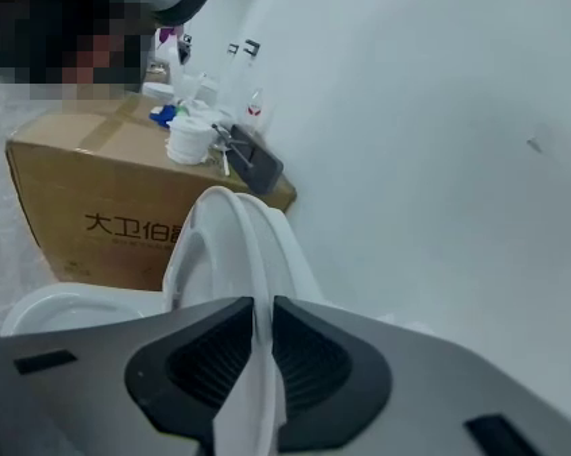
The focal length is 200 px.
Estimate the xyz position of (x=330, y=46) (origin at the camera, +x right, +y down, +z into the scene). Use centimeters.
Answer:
(16.6, -60.6, 52.9)

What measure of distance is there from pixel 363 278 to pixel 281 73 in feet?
3.109

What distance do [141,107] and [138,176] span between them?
451 mm

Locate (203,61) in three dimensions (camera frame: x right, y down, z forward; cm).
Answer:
(-129.0, -265.1, 246.0)

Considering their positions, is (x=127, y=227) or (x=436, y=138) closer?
(x=436, y=138)

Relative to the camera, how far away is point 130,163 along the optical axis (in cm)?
38.5

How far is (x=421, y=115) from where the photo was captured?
30.9 centimetres

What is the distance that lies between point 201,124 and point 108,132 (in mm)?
275

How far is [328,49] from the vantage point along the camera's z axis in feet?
1.752

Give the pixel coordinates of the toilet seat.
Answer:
[236,261]

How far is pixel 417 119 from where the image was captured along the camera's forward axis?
317 mm

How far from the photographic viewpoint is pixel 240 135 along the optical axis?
1.948 ft

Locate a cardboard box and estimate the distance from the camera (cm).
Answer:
[99, 215], 44.6 cm

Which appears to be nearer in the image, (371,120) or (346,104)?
(371,120)

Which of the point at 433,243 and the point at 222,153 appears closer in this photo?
the point at 433,243

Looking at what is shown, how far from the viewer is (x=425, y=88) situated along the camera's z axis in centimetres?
29.6

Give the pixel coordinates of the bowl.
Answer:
(64,310)

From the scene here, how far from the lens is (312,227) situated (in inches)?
21.98

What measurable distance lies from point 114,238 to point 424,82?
0.894m

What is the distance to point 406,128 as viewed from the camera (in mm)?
337
